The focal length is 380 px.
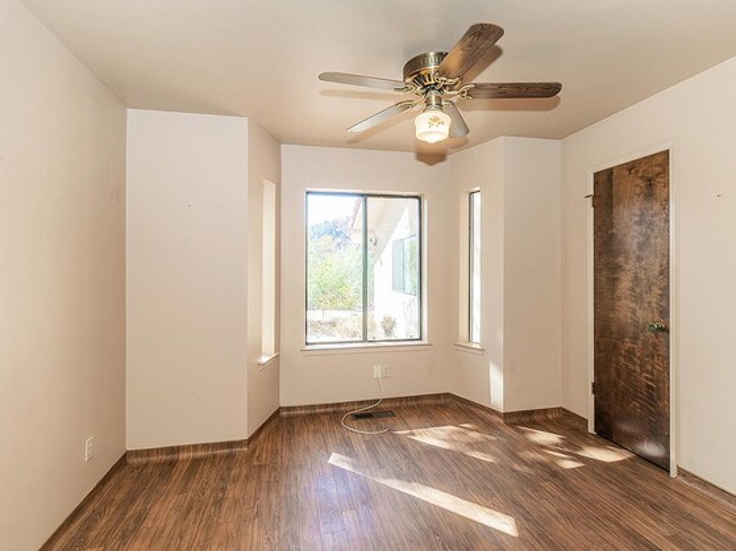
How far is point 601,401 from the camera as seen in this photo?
3.13m

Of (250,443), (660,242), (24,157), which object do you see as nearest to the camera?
(24,157)

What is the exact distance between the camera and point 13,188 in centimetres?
170

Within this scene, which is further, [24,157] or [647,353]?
[647,353]

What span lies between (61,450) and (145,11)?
2262 millimetres

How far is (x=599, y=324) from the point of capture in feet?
10.3

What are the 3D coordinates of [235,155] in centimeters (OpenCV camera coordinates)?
(-105, -95, 302)

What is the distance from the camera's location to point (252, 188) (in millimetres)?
3119

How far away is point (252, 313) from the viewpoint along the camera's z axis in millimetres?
3152

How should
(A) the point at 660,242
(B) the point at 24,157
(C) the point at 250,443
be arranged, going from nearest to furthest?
(B) the point at 24,157 < (A) the point at 660,242 < (C) the point at 250,443

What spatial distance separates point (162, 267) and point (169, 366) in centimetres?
75

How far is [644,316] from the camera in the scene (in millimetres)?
2736

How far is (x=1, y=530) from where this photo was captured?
1.61m

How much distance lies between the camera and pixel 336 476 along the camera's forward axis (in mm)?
2609

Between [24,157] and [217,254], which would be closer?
[24,157]

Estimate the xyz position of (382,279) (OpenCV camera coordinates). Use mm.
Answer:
(160, 44, 4185)

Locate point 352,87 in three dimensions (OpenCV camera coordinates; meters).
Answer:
(-0.11, -1.27, 2.56)

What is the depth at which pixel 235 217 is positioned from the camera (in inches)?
119

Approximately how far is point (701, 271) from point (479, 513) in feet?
6.70

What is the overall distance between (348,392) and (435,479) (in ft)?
4.78

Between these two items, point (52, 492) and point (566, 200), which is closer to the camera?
point (52, 492)

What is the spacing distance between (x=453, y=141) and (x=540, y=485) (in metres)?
2.90

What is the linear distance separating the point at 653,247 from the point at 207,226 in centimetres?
330
